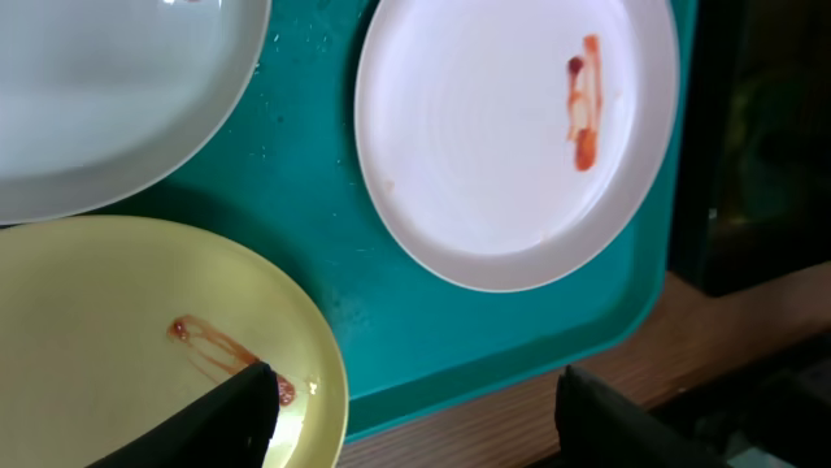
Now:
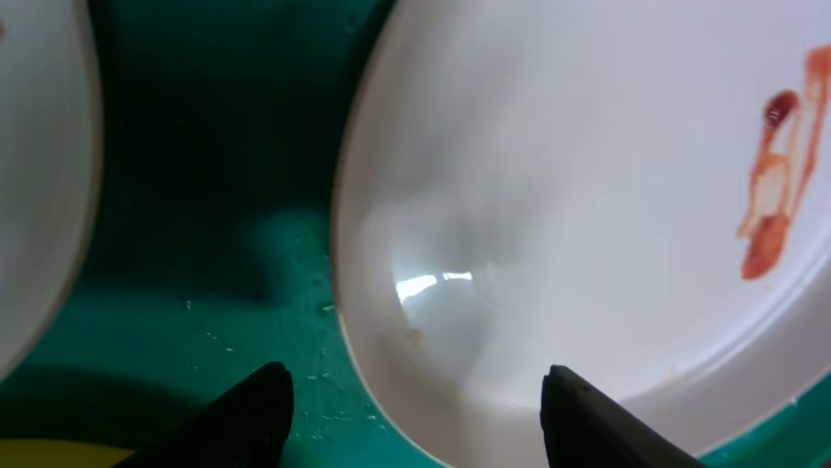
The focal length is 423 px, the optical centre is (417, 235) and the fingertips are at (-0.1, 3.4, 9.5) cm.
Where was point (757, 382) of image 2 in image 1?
[593, 235]
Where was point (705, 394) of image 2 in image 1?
[565, 245]
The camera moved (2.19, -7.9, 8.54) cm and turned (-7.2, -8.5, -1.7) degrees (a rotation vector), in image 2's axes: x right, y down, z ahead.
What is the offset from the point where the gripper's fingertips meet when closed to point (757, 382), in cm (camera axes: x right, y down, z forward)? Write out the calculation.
Same point in image 1: (593, 235)
Lens distortion: small
Corrected for the turn = (593, 235) rotated by (7.2, 8.5, 1.7) degrees = (675, 186)
Disparity in y = 186 - 382 = -196 px
Pixels from centre = 186 - 235 = -49 px
Depth = (focal length * move down - pixels from centre * move ahead) / disparity = (423 * (-7.9) - (-49) * 8.54) / (-196) = (-3341.7 - (-418.46)) / (-196) = -2923.24 / (-196) = 14.9 cm
Right of the camera ≈ 12.1 cm
Down from the camera ≈ 5.3 cm
Offset = (right, down, depth) - fingertips = (12.1, 5.3, 14.9) - (-0.1, 3.4, 9.5) = (12.2, 1.9, 5.4) cm
Between the fingers? no
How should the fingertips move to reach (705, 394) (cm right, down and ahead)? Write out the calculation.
Same point in image 1: (565, 245)
Lens distortion: small
Corrected for the turn = (565, 245) rotated by (7.2, 8.5, 1.7) degrees = (641, 196)
Disparity in y = 196 - 394 = -198 px
Pixels from centre = 196 - 235 = -39 px
Depth = (focal length * move down - pixels from centre * move ahead) / disparity = (423 * (-7.9) - (-39) * 8.54) / (-198) = (-3341.7 - (-333.06)) / (-198) = -3008.64 / (-198) = 15.2 cm
Right of the camera ≈ 10.5 cm
Down from the camera ≈ 5.8 cm
Offset = (right, down, depth) - fingertips = (10.5, 5.8, 15.2) - (-0.1, 3.4, 9.5) = (10.6, 2.4, 5.7) cm
Between the fingers? no
